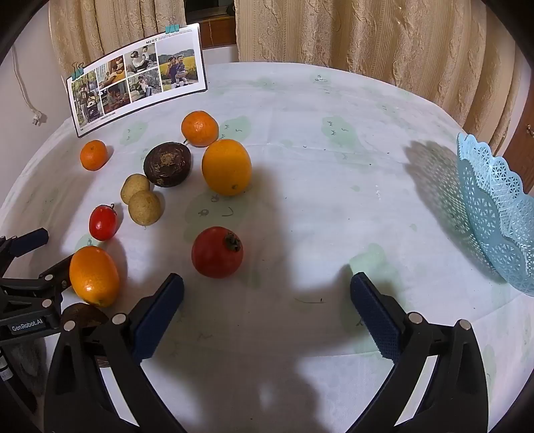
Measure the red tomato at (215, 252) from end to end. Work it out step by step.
Real span ≈ 2.8 cm
Edge pixels: (191, 252), (243, 252)
Span in the image = 243 − 191 = 52 px
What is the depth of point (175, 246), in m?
0.128
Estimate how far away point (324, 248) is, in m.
0.126
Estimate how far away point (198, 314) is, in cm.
10.3
